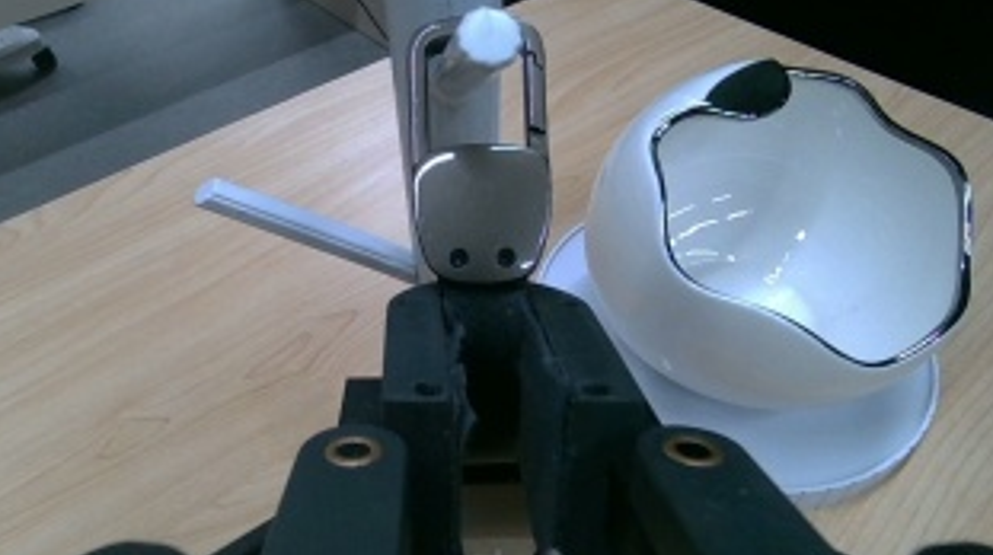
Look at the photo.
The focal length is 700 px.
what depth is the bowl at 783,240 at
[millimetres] 301
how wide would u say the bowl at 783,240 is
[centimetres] 12.4
